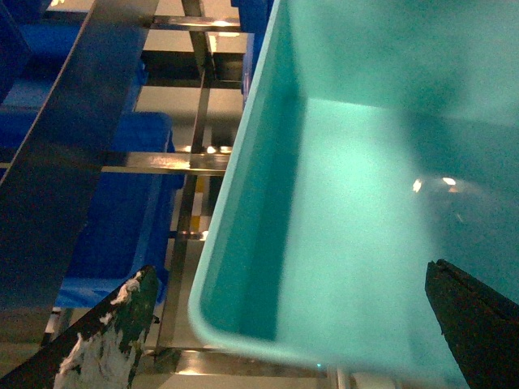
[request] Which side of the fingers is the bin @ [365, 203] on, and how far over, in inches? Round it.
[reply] 3 in right
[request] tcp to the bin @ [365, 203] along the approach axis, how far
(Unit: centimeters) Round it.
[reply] approximately 14 cm
